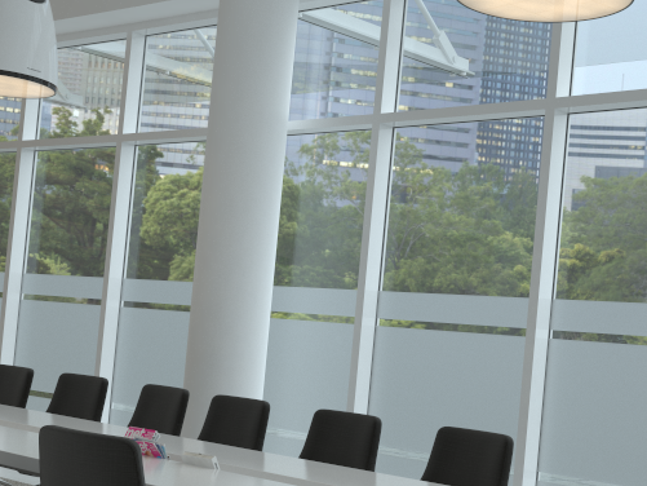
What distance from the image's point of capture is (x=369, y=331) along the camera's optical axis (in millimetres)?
9113

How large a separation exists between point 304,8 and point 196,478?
622 centimetres

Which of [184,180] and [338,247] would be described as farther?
[184,180]

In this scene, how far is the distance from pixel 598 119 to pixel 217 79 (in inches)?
122

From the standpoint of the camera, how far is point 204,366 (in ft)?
29.8

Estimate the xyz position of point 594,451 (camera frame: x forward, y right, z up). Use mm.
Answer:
(7721, 1838, -1415)

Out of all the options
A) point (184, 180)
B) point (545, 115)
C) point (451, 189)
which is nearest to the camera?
point (545, 115)

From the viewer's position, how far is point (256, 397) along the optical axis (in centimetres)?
919

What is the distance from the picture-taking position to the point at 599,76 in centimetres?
809

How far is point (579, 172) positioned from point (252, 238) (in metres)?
2.63

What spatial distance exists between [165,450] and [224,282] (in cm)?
394

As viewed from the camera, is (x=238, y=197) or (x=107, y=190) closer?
(x=238, y=197)

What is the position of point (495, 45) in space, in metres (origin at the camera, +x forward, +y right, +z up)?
(8.73, 1.29, 1.47)

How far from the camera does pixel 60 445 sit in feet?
12.5

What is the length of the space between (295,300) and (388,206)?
121cm

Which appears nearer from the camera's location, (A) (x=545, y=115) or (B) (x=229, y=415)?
(B) (x=229, y=415)

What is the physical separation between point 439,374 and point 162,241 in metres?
3.47

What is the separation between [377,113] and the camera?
30.2ft

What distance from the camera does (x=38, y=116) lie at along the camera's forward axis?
12.4 meters

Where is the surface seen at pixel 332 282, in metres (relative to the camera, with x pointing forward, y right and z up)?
(9.51, 0.07, -0.33)

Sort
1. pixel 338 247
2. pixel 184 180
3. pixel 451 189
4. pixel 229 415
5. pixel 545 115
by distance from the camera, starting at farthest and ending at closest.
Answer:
pixel 184 180 > pixel 338 247 > pixel 451 189 > pixel 545 115 > pixel 229 415

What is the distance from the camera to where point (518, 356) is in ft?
27.0

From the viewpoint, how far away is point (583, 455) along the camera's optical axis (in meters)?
7.77
